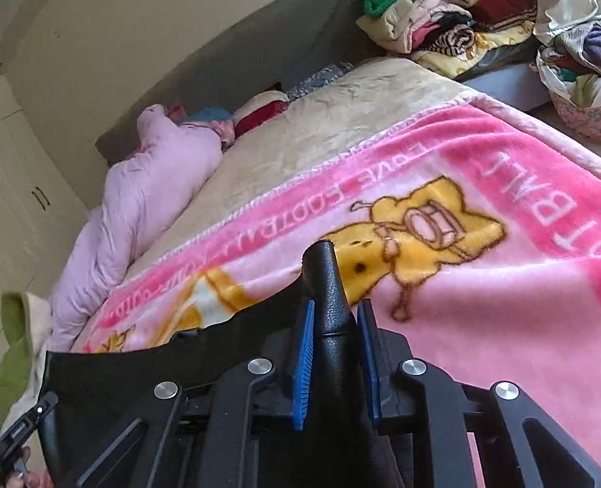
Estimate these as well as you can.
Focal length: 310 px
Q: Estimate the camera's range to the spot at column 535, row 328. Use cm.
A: 15.7cm
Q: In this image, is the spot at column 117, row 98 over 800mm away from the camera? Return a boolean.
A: true
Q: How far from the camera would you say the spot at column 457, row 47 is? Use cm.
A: 93.6cm
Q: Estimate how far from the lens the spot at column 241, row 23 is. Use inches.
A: 60.6in
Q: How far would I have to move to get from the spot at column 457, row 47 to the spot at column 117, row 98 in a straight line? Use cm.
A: 229.8cm
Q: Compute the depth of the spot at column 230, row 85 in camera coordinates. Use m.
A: 1.664m
